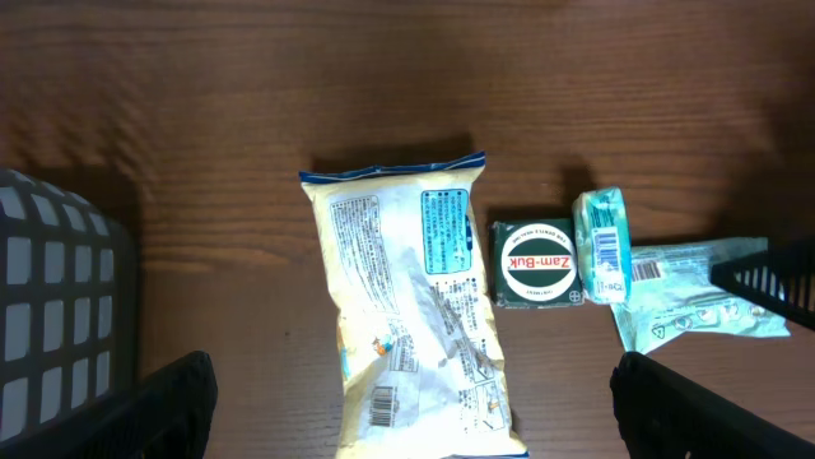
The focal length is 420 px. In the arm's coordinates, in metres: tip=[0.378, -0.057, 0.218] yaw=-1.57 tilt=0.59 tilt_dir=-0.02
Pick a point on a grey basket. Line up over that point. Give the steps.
Grey basket: pixel (66, 247)
Spot straight below the gripper: (404, 317)
Error right in the image ≈ -0.193 m
Error up in the image ≈ 0.039 m
Image right, in the arm's axes = (cos(yaw), sin(yaw)) = (cos(-1.57), sin(-1.57)) = (0.001, -1.000)
Image up, in the arm's axes = (-sin(yaw), cos(yaw)) = (1.000, 0.001)
Move = error right · image right + error up · image up = -0.193 · (0.001, -1.000) + 0.039 · (1.000, 0.001) = (0.039, 0.193) m
Target = tip + move = (0.378, -0.057) + (0.039, 0.193) = (0.417, 0.136) m
Distance to move = √(0.039² + 0.193²) = 0.197 m
Lined up before moving (within 0.02 m)? 0.197 ≥ 0.02, so no
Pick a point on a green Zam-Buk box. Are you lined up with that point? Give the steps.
Green Zam-Buk box: pixel (532, 249)
Spot straight below the gripper: (404, 317)
Error right in the image ≈ 0.092 m
Error up in the image ≈ 0.049 m
Image right, in the arm's axes = (cos(yaw), sin(yaw)) = (cos(-1.57), sin(-1.57)) = (0.001, -1.000)
Image up, in the arm's axes = (-sin(yaw), cos(yaw)) = (1.000, 0.001)
Move = error right · image right + error up · image up = 0.092 · (0.001, -1.000) + 0.049 · (1.000, 0.001) = (0.049, -0.092) m
Target = tip + move = (0.378, -0.057) + (0.049, -0.092) = (0.427, -0.149) m
Distance to move = √(0.049² + (-0.092)²) = 0.104 m
Lined up (within 0.02 m)? 0.104 ≥ 0.02, so no
